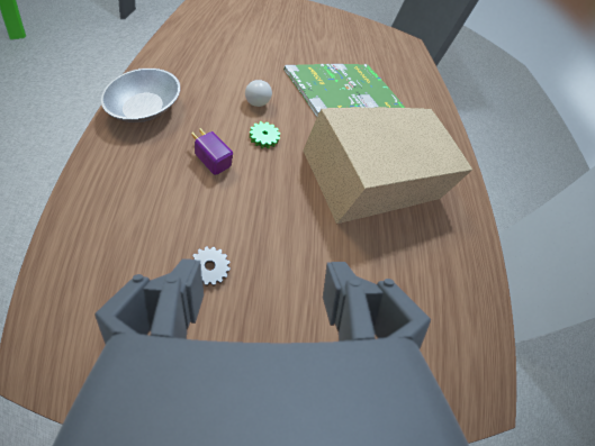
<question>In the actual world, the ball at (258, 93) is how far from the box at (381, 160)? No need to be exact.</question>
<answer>Approx. 21 cm.</answer>
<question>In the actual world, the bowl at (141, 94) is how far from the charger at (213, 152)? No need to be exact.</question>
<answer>Approx. 19 cm.</answer>
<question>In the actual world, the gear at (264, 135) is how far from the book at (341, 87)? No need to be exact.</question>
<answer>Approx. 21 cm.</answer>
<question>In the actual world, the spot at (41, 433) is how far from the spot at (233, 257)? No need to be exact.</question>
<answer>Approx. 103 cm.</answer>
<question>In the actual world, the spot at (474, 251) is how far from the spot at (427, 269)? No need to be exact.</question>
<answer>Approx. 12 cm.</answer>
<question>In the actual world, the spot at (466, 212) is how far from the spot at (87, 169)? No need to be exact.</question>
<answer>Approx. 60 cm.</answer>
